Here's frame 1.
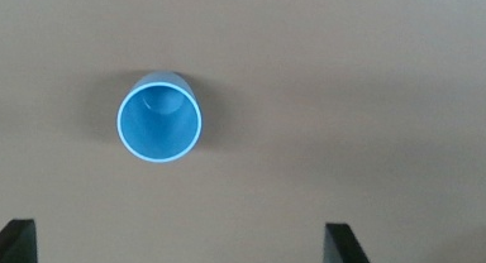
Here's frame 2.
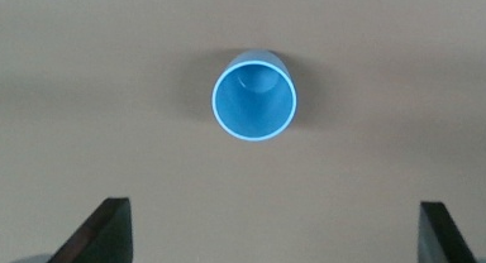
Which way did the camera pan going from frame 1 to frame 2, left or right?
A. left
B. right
A
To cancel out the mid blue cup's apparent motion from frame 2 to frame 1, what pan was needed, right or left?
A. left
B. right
A
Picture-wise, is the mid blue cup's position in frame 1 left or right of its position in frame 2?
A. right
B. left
B
